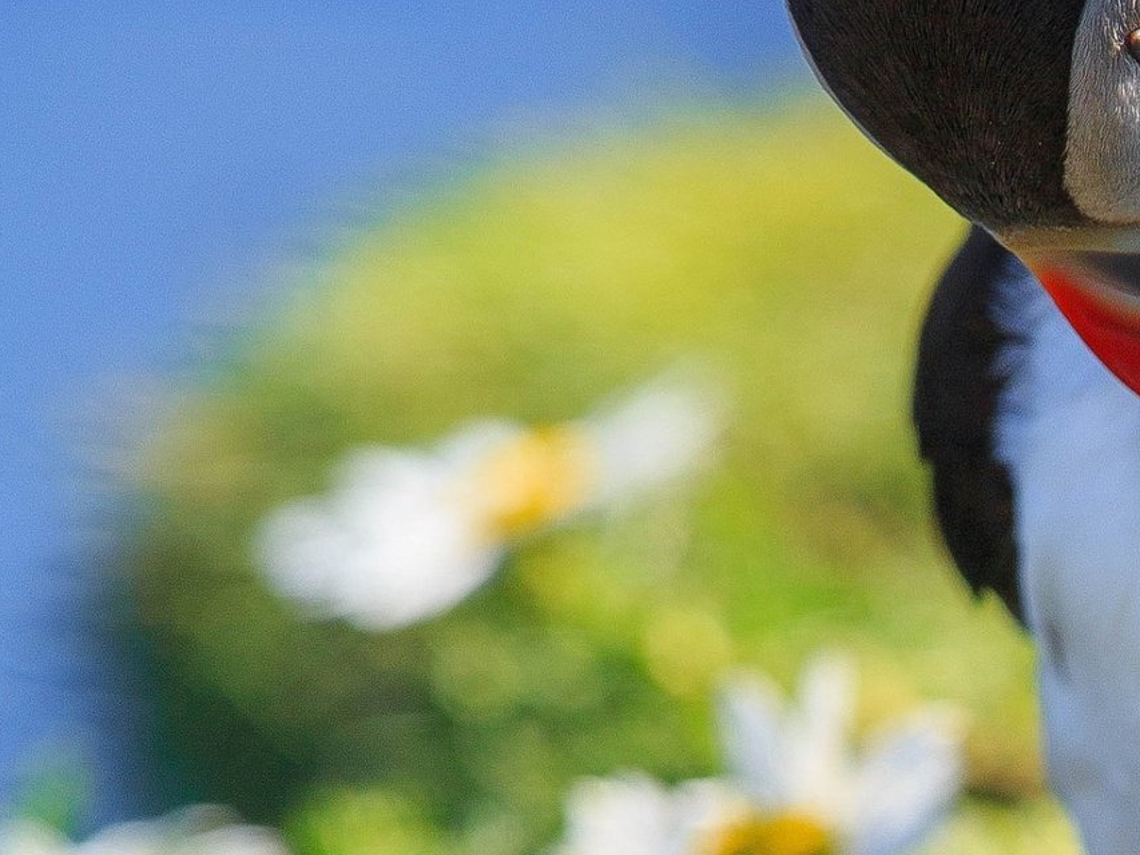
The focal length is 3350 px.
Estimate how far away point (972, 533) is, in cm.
26.0
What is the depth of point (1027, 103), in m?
0.19
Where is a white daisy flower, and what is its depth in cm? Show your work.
Position in the image: (476, 501)
Edges: (270, 580), (718, 406)
Span in pixels = sqrt((718 - 270)**2 + (580 - 406)**2) = 481 px
Real span ~ 4.6 cm
Distance = focal length * real span / span in pixels = 3350 * 4.6 / 481 = 32.0 cm
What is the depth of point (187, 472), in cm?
39.3
